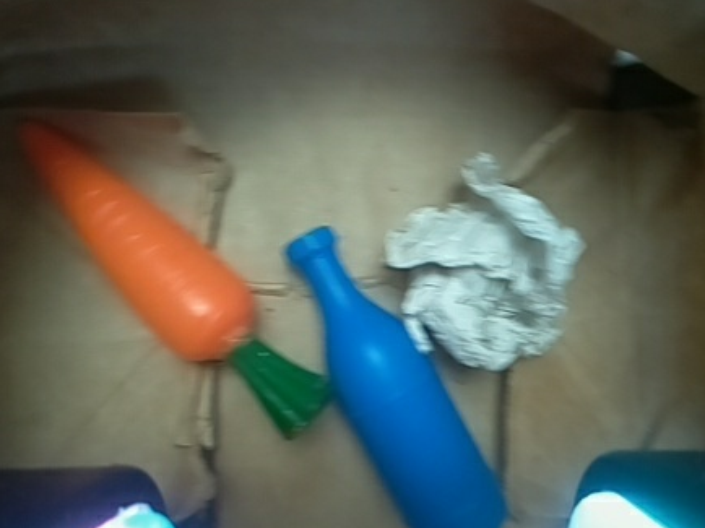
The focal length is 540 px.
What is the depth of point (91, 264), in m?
0.17
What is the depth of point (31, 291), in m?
0.17
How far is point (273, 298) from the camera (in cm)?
18.0
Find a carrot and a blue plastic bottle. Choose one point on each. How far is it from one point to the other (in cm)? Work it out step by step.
Carrot: at (185, 294), depth ≈ 14.8 cm
Blue plastic bottle: at (389, 389), depth ≈ 16.1 cm
Difference in the image plane ≈ 6.3 cm
Depth difference = 16.1 - 14.8 = 1.3 cm
Distance = √(difference in the image plane² + depth difference²) = √(6.3² + 1.3²) = 6.4 cm
